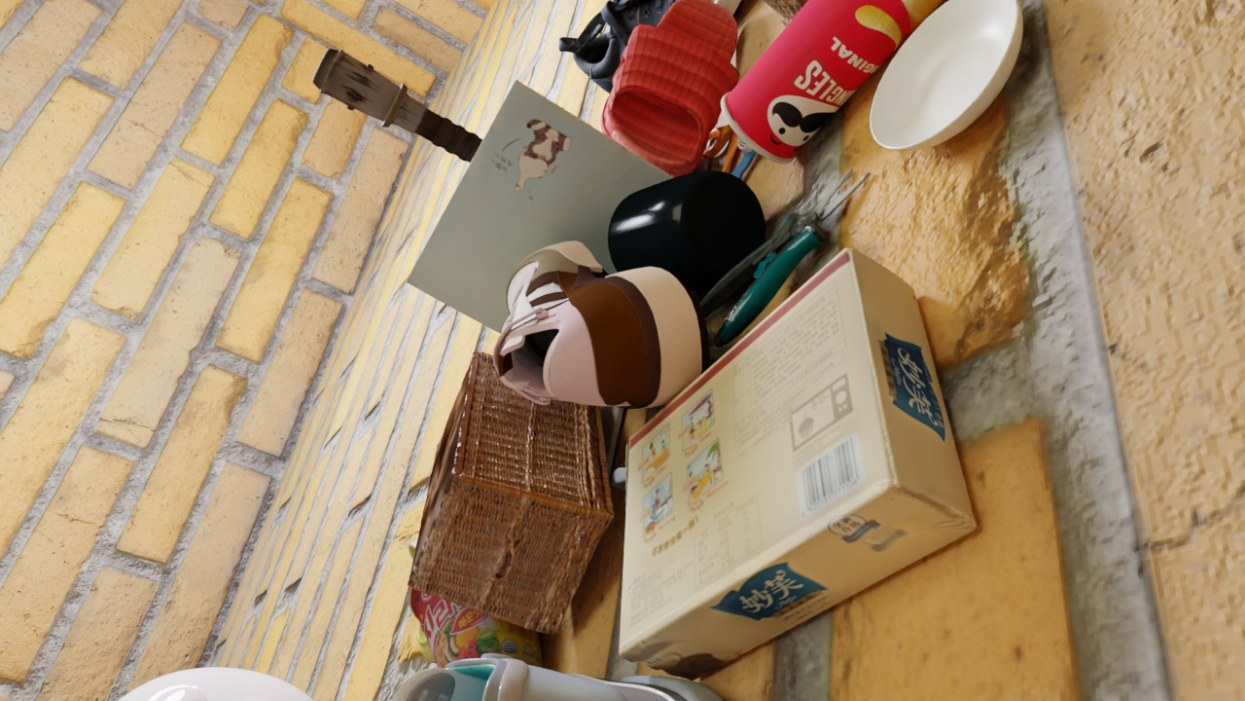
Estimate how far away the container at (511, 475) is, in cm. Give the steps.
Opposite edges: (557, 401), (484, 612)
Real span across the view: about 17.2 cm
Apparent span = sqrt((557 - 484)^2 + (612 - 401)^2) = 223 px
Focal length: about 890 px
Distance = focal length * real span / apparent span = 890 * 17.2 / 223 = 68.6 cm
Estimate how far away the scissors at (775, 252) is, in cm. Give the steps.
Opposite edges: (869, 177), (712, 335)
Real span across the view: about 14.7 cm
Apparent span = sqrt((869 - 712)^2 + (335 - 177)^2) = 223 px
Distance = focal length * real span / apparent span = 890 * 14.7 / 223 = 58.7 cm
